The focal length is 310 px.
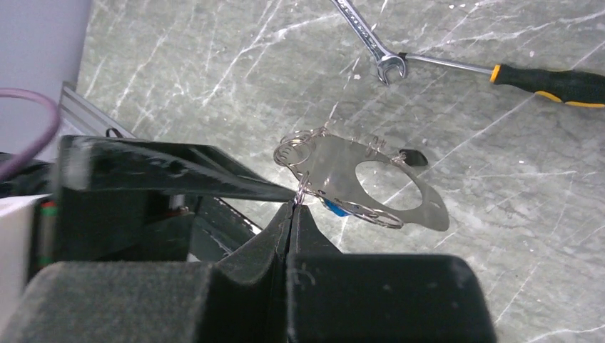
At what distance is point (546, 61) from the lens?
0.985 feet

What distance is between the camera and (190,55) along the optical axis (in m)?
0.477

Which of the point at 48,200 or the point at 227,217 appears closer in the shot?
the point at 48,200

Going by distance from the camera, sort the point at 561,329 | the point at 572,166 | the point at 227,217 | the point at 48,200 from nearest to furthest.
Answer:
1. the point at 48,200
2. the point at 572,166
3. the point at 561,329
4. the point at 227,217

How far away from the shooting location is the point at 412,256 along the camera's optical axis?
0.111ft

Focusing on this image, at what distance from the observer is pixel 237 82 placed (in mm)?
449

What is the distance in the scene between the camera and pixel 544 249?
0.324 m

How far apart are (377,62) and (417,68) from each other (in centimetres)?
4.6

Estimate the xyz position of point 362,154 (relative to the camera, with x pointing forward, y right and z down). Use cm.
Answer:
(19.0, 3.3, -0.9)

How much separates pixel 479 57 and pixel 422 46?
0.196 ft

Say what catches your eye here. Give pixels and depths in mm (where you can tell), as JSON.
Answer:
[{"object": "flat silver holed plate", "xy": [335, 168], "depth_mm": 180}, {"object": "keyring", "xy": [367, 216]}]

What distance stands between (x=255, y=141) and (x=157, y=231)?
0.896 feet

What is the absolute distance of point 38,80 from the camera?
571 mm

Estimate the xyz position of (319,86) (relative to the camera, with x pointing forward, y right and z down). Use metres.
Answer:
(0.399, 0.015, -0.108)

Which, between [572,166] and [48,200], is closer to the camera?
[48,200]

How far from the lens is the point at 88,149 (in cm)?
12.8

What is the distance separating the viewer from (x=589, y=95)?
0.890 feet

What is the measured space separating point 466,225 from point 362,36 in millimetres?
251
